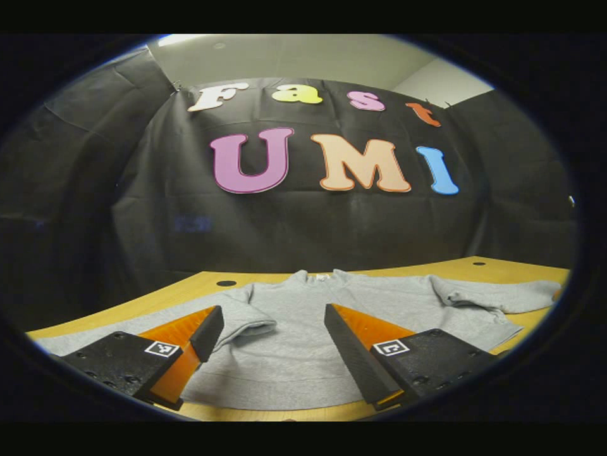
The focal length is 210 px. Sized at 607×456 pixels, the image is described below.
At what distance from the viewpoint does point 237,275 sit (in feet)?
1.985

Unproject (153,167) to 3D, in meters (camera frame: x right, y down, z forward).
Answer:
(-0.574, -0.278, 0.599)

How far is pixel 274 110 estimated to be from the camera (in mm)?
682

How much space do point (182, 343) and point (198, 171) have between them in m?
0.706

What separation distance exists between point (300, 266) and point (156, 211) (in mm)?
572

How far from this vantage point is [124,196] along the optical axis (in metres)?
0.549

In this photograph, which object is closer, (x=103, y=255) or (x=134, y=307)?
(x=134, y=307)

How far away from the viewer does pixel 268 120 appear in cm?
67.3

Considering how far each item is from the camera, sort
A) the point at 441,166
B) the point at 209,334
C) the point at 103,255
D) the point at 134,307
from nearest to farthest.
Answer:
the point at 209,334
the point at 134,307
the point at 103,255
the point at 441,166

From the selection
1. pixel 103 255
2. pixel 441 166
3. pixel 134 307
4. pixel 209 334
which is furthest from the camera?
pixel 441 166

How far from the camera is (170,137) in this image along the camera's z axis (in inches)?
24.30

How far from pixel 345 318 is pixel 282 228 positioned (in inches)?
21.62

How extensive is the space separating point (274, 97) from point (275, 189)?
0.501 meters

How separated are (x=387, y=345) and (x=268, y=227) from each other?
0.597 m

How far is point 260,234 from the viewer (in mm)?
644

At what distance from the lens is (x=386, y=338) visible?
0.088 meters

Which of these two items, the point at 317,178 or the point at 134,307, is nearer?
the point at 134,307

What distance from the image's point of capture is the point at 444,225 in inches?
24.73

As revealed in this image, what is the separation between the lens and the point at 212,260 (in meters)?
0.625

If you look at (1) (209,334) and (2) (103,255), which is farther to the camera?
(2) (103,255)

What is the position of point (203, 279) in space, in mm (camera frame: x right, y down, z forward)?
(-284, 169, 511)

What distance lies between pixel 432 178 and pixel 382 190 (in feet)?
0.802

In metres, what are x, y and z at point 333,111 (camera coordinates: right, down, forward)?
(0.145, -0.554, 0.715)
